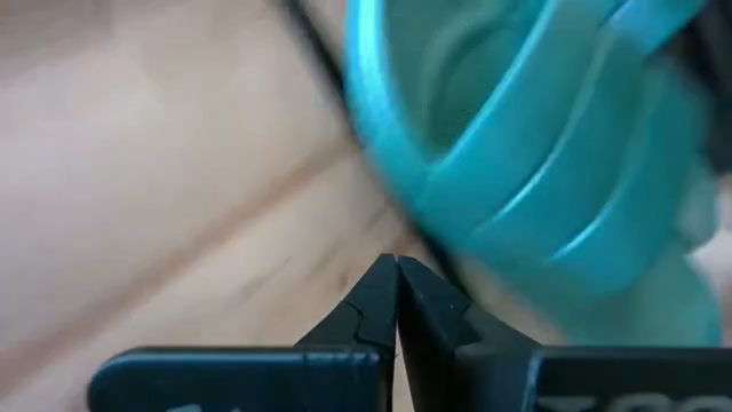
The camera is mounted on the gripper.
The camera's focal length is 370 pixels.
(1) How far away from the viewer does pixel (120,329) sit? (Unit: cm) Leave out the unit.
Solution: 9.5
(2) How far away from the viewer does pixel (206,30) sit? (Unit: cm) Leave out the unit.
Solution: 11.7
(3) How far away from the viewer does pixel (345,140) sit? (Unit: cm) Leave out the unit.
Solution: 13.9
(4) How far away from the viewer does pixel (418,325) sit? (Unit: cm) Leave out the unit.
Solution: 7.8
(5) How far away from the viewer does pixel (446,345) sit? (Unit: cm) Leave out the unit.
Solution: 6.2
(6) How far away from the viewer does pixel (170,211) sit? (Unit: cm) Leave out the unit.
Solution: 10.5
